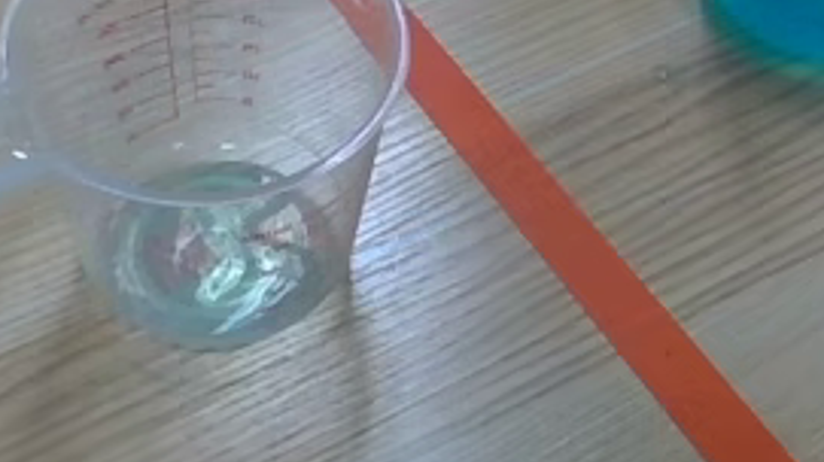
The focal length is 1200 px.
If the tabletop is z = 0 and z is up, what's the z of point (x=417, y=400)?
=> It's 0.0 cm up.
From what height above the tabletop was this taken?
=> It's 29.3 cm up.
